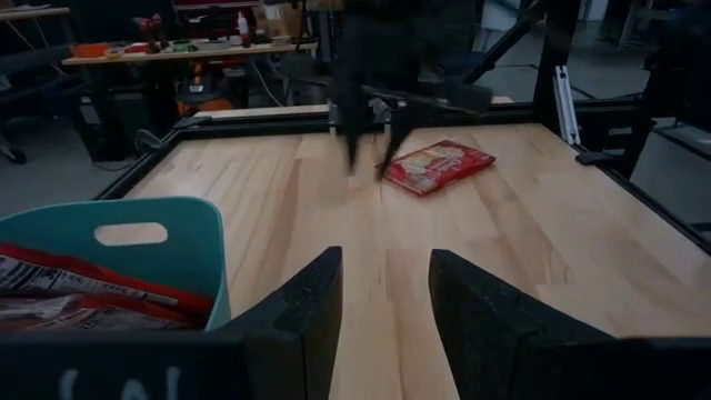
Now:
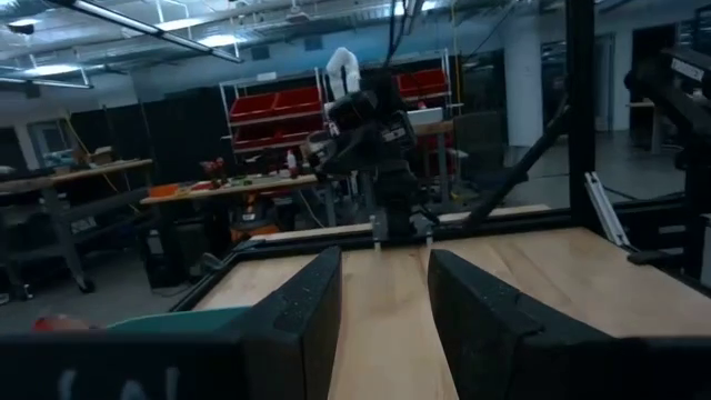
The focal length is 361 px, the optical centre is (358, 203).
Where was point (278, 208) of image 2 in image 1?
[229, 80]
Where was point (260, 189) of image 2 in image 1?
[207, 57]
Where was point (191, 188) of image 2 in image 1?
[124, 50]
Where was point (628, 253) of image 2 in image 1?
[577, 153]
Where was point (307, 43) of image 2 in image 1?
out of view
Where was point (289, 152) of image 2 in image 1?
[240, 15]
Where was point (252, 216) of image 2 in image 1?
[200, 87]
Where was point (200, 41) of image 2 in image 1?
out of view
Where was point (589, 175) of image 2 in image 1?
[559, 68]
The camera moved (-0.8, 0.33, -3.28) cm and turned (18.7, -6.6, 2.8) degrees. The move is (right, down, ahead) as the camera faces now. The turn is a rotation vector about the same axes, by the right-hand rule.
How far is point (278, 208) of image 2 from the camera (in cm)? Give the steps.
Match in image 1: (229, 80)
Lens distortion: small
With the camera's turn undone = (229, 80) rotated by (-18.7, 6.6, -2.8) degrees = (277, 209)
Disparity in x = 277 - 278 = -1 px, too small to triangulate
Depth ≈ 325.3 cm
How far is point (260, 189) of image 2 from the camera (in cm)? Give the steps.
Match in image 1: (207, 57)
Lens distortion: small
With the camera's turn undone = (207, 57) rotated by (-18.7, 6.6, -2.8) degrees = (259, 191)
Disparity in y = 191 - 189 = 2 px, too small to triangulate
Depth ≈ 297.7 cm
